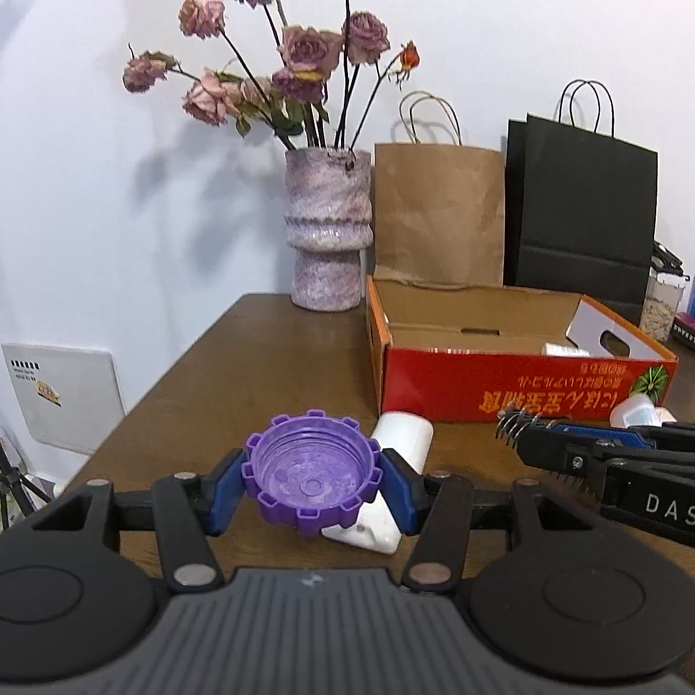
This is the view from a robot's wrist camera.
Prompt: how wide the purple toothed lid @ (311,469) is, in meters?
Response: 0.048 meters.

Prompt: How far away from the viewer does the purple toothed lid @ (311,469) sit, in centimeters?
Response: 15.1 centimeters.

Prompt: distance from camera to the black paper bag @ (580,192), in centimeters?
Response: 46.5 centimeters.

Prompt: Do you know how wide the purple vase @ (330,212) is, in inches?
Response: 4.8 inches.

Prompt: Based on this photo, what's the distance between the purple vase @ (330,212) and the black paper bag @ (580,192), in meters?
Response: 0.383 meters.

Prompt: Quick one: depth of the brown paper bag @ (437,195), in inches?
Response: 21.8 inches.

